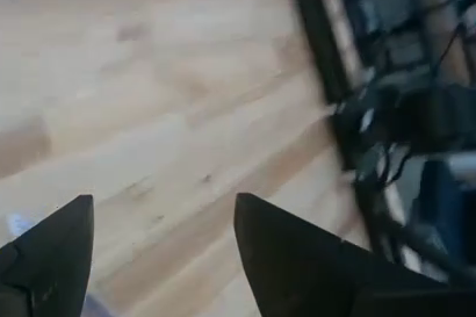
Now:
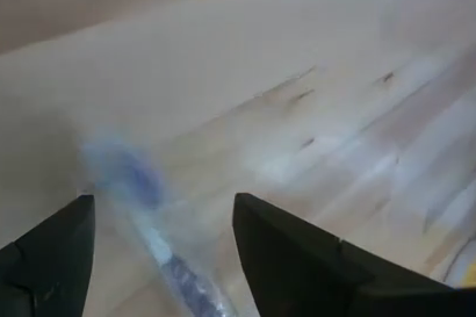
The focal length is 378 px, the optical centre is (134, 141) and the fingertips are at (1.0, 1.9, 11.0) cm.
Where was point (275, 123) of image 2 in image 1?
[130, 209]
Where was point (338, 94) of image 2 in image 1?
[171, 190]
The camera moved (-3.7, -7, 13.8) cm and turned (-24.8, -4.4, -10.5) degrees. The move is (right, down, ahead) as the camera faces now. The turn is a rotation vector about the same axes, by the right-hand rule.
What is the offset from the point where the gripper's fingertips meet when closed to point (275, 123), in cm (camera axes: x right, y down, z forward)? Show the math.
In image 1: (130, 209)
Lens distortion: small
Corrected for the turn = (130, 209) rotated by (24.8, 4.4, 10.5) degrees = (162, 44)
Disparity in x = 162 - 275 = -113 px
Pixels from centre = 162 - 134 = 28 px
Depth = (focal length * move right - pixels from centre * move ahead) / disparity = (378 * (-3.7) - 28 * 13.8) / (-113) = (-1398.6 - 386.4) / (-113) = -1785 / (-113) = 15.8 cm
Right of the camera = (x - centre x) * depth / focal length = (275 - 134) * 15.8 / 378 = 5.9 cm
Down from the camera = (y - centre y) * depth / focal length = (123 - 141) * 15.8 / 378 = -0.8 cm
From the fingertips = (right, down, depth) - fingertips = (5.9, -0.8, 15.8) - (1.0, 1.9, 11.0) = (4.9, -2.7, 4.8) cm
Would the fingertips close on that exact spot? no
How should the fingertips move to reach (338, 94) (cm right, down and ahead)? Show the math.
In image 1: (171, 190)
Lens distortion: small
Corrected for the turn = (171, 190) rotated by (24.8, 4.4, 10.5) degrees = (208, 32)
Disparity in x = 208 - 338 = -130 px
Pixels from centre = 208 - 134 = 74 px
Depth = (focal length * move right - pixels from centre * move ahead) / disparity = (378 * (-3.7) - 74 * 13.8) / (-130) = (-1398.6 - 1021.2) / (-130) = -2419.8 / (-130) = 18.6 cm
Right of the camera = (x - centre x) * depth / focal length = (338 - 134) * 18.6 / 378 = 10.0 cm
Down from the camera = (y - centre y) * depth / focal length = (94 - 141) * 18.6 / 378 = -2.3 cm
From the fingertips = (right, down, depth) - fingertips = (10.0, -2.3, 18.6) - (1.0, 1.9, 11.0) = (9.0, -4.2, 7.6) cm
Would the fingertips close on that exact spot? no
